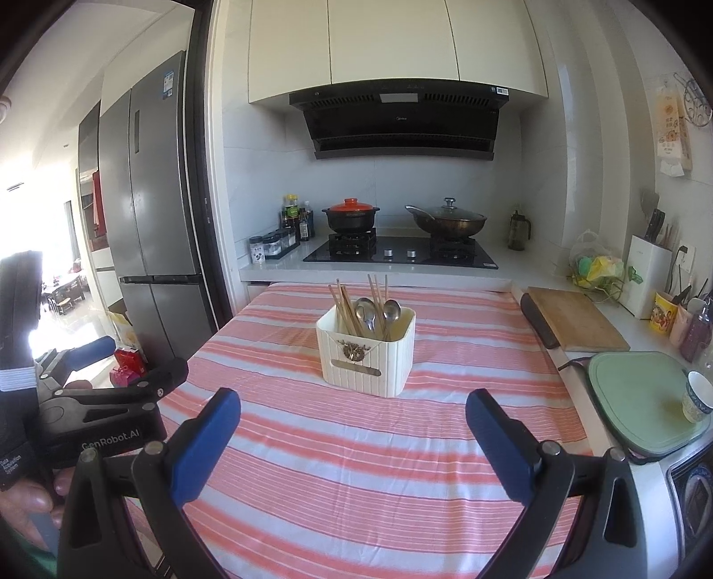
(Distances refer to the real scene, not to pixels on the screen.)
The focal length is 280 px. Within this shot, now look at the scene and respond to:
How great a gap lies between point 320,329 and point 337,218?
2.495ft

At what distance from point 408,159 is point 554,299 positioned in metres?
0.98

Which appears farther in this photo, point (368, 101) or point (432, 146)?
point (432, 146)

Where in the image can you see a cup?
(697,396)

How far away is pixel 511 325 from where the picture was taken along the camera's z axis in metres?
0.65

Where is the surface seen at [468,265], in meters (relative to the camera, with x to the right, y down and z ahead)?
(0.423, -0.153, 0.924)

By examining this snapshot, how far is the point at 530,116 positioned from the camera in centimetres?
82.8

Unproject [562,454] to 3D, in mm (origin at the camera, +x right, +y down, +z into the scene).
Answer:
(71, 49, 61)

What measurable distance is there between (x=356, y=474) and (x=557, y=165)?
3.791 ft

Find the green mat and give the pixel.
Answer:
[637,396]

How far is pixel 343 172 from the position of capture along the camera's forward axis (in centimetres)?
131.0

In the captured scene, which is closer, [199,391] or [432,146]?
[199,391]

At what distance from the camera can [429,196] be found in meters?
1.27

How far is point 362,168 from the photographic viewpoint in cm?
128.1

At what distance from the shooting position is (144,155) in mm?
823

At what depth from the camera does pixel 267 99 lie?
0.89m

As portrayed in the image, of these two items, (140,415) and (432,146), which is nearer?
(140,415)

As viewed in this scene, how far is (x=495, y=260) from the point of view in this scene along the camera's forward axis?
3.240 ft

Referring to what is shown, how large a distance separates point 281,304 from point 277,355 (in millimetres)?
265
